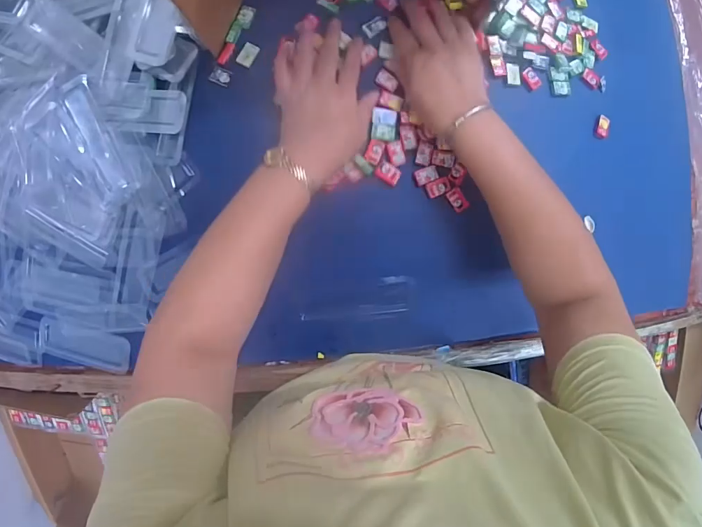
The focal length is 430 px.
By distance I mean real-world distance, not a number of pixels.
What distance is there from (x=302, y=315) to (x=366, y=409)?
21.6cm

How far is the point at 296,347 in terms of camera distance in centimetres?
49.7

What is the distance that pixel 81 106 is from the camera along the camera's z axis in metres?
0.369

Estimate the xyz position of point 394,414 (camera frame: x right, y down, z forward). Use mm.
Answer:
(31, 101, 278)

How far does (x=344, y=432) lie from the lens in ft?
0.892

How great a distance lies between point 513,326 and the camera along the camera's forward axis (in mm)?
508

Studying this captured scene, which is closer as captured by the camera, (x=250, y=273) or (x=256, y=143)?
(x=250, y=273)

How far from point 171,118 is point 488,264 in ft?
1.289

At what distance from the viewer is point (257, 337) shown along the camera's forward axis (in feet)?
1.622

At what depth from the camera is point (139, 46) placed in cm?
36.0

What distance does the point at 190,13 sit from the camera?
0.280 m

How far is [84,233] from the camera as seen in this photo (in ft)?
1.397

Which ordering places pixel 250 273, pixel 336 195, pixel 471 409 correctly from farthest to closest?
1. pixel 336 195
2. pixel 250 273
3. pixel 471 409

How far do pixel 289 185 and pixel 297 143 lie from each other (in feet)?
0.142

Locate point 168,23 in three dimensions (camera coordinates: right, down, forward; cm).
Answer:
(-17.2, -23.3, 34.4)

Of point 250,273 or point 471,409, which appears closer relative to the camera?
point 471,409

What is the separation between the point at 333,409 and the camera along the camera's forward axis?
29.5cm

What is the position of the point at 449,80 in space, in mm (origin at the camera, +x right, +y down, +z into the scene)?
(98, -176, 386)

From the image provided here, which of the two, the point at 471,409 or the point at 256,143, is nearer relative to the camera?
the point at 471,409

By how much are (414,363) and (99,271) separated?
0.367m

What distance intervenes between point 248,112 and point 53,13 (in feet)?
0.885

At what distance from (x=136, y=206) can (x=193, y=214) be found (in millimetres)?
66

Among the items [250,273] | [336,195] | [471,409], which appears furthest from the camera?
[336,195]
